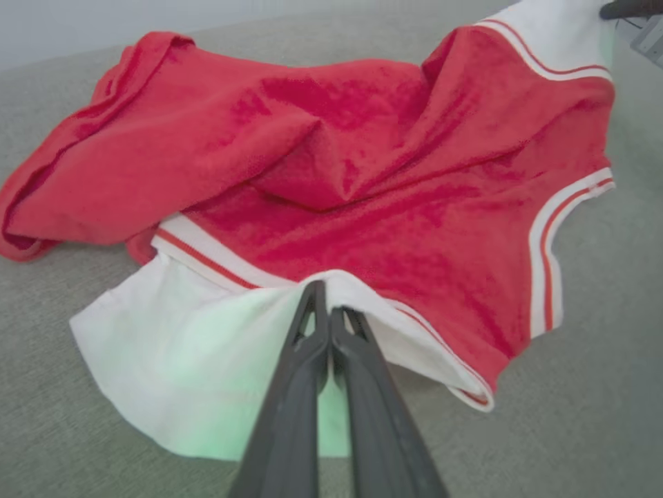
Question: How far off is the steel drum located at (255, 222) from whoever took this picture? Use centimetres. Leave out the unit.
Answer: no steel drum in view

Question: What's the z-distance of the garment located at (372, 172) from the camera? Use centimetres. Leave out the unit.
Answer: 18.6

